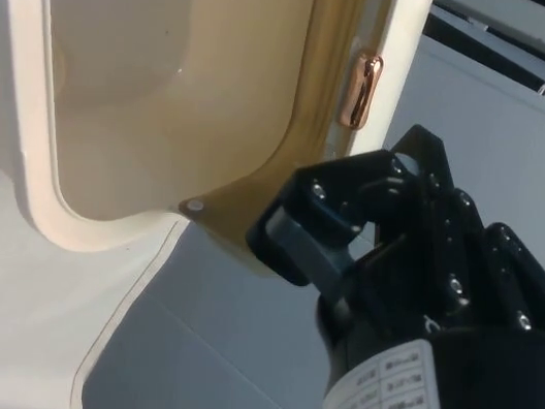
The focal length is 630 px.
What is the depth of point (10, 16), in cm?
29.8
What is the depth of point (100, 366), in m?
1.57
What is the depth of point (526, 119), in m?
1.22
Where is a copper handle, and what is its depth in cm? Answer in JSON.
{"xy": [361, 90], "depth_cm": 33.0}
